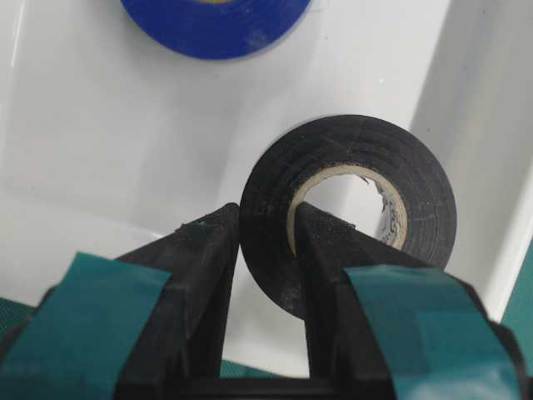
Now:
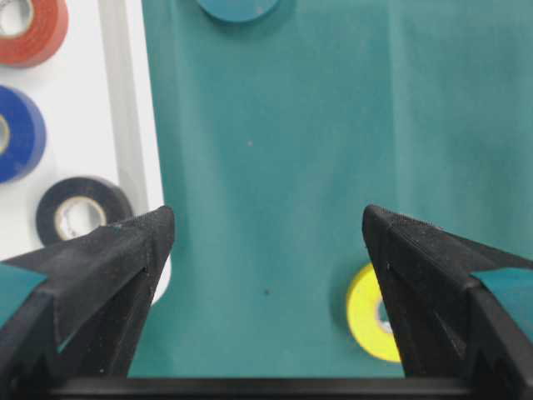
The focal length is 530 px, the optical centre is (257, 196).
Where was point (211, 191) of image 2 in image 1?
out of view
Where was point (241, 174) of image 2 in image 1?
out of view
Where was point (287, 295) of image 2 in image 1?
out of view
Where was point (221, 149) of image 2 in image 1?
out of view
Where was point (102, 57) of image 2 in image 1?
out of view
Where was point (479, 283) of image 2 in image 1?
on the gripper
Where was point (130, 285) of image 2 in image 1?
on the gripper
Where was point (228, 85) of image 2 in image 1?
out of view
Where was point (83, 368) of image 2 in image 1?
on the gripper
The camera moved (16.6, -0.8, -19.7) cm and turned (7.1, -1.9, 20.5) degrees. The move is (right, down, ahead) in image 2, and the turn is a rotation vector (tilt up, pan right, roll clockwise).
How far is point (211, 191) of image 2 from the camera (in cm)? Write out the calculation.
In image 1: out of view, so can't triangulate
Depth by eye ≈ 40.4 cm
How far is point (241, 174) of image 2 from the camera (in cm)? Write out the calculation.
In image 1: out of view, so can't triangulate
Depth by eye ≈ 40.2 cm
